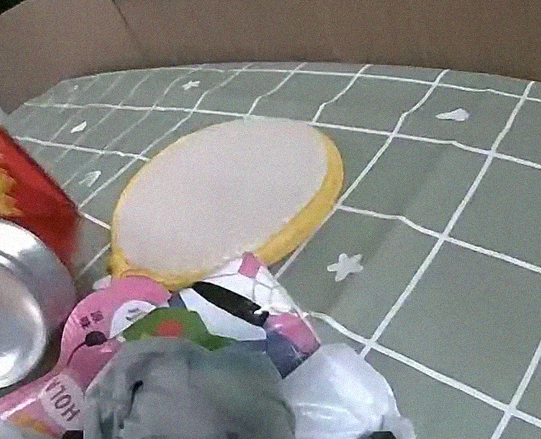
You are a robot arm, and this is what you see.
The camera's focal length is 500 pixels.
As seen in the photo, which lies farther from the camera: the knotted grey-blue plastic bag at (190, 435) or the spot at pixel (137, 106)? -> the spot at pixel (137, 106)
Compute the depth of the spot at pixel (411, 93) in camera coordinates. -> 24.1 centimetres
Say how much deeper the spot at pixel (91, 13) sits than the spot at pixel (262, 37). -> 9.4 centimetres
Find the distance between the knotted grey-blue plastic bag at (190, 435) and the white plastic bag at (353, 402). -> 4.0 centimetres
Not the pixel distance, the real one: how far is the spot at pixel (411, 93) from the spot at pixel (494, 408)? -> 16.7 centimetres
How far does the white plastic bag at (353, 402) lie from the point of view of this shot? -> 10.9 centimetres
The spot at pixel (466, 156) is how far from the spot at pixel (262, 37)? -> 18.3 centimetres
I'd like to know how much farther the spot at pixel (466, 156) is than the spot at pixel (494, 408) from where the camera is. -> 7.7 centimetres
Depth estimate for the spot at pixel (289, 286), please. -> 17.4 centimetres
